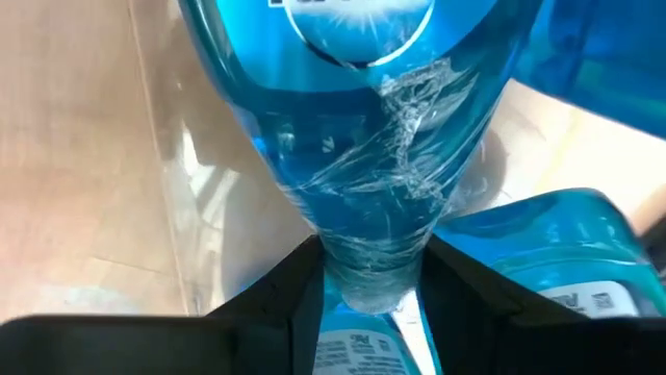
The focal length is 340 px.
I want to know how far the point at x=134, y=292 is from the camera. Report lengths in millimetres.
Looks like 130 millimetres.
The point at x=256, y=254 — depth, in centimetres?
Roughly 13.4 centimetres.
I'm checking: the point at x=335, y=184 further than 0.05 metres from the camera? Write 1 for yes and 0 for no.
1
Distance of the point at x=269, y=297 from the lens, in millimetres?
About 65 millimetres from the camera.
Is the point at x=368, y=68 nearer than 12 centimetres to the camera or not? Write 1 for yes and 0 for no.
1
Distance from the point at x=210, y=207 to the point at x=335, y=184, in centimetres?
roughly 6.3 centimetres
